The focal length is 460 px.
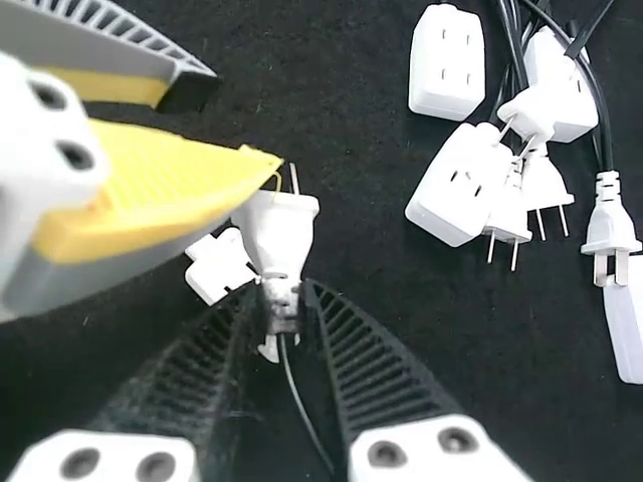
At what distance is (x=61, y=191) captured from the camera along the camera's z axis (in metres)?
0.066

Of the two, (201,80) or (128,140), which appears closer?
(128,140)

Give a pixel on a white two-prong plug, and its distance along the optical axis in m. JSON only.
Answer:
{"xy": [275, 231], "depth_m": 0.136}

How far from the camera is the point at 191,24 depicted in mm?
213

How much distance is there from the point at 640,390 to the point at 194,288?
20.5cm

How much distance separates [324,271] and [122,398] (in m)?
0.119

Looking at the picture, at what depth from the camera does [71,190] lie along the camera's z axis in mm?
67

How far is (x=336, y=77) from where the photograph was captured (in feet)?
0.717

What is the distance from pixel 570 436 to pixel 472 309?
68 millimetres

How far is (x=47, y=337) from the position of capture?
0.574 feet

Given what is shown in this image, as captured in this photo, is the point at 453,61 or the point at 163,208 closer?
the point at 163,208

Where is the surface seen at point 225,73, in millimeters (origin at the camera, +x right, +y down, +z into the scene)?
(-42, -74, 210)

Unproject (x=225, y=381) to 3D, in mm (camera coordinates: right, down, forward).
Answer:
(-18, 29, 93)

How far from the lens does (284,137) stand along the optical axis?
208 mm

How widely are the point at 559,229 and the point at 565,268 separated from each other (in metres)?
0.019

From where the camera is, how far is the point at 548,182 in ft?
0.684

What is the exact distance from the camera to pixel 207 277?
17.6 cm

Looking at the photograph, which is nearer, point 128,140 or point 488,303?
point 128,140
